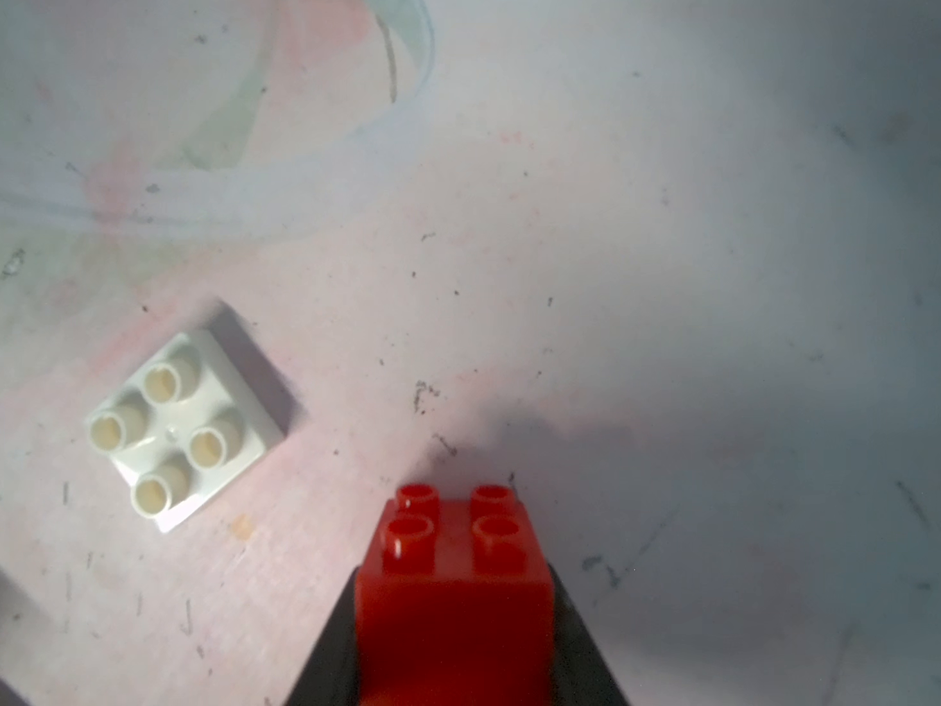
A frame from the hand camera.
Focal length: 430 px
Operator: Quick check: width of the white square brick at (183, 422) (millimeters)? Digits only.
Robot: 37
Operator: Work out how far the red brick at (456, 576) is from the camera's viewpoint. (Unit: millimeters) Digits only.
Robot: 69
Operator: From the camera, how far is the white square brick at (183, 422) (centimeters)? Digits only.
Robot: 10.4
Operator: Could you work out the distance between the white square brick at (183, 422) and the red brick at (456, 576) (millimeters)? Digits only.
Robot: 75
